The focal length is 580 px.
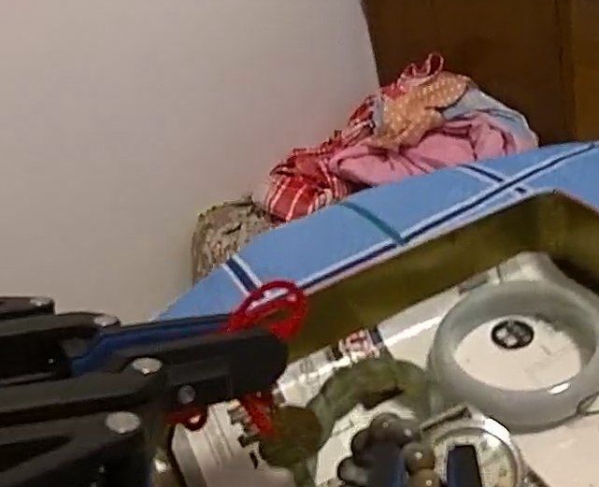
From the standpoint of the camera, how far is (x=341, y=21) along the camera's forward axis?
1.347 metres

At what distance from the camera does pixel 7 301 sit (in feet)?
0.533

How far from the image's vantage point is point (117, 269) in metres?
1.174

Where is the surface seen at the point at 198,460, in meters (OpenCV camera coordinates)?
(-0.043, 0.084, 0.214)

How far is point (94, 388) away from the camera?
4.53 inches

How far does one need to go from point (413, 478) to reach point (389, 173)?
1059mm

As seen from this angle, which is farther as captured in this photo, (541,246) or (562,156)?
(562,156)

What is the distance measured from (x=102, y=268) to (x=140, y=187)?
183mm

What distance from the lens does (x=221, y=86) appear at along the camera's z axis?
120.4 centimetres

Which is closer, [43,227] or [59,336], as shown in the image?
[59,336]

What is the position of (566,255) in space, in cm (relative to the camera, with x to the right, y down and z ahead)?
(12.3, 0.4, 24.5)

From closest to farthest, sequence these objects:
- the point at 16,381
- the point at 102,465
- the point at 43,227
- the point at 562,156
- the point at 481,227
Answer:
the point at 102,465 < the point at 16,381 < the point at 481,227 < the point at 562,156 < the point at 43,227

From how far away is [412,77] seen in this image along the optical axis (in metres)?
1.212

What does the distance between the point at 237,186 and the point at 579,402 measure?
116.7cm

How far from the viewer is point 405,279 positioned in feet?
0.775

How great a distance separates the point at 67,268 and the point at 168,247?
0.234m

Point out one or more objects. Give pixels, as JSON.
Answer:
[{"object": "pale jade bangle", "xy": [522, 366]}, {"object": "green bangle", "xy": [353, 395]}]

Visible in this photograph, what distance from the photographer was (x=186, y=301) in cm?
31.4
